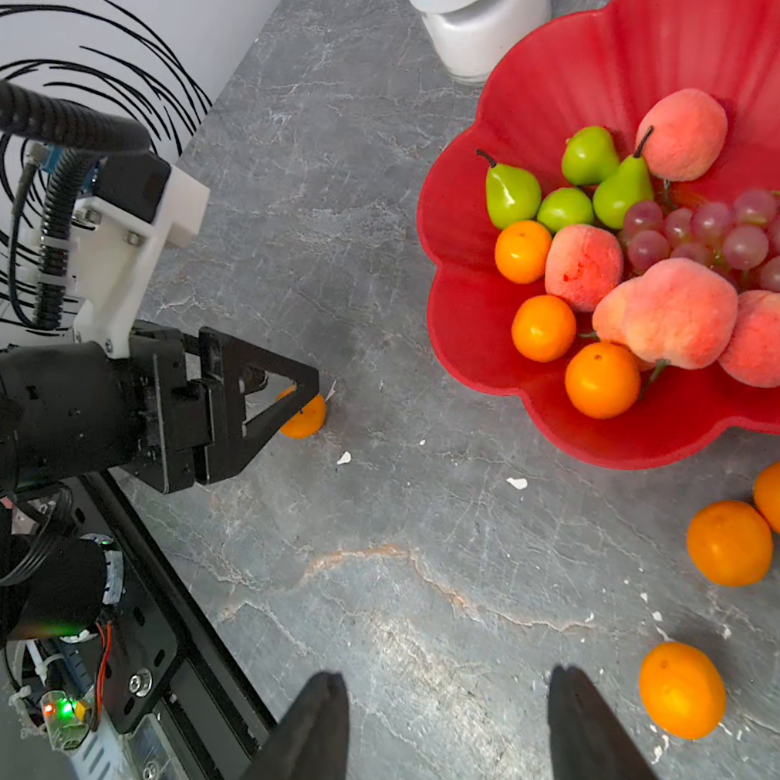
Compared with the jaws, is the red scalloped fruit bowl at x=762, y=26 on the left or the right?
right

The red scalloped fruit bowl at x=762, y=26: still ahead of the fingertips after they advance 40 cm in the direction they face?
No.

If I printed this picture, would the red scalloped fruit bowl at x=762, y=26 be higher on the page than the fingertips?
Yes.

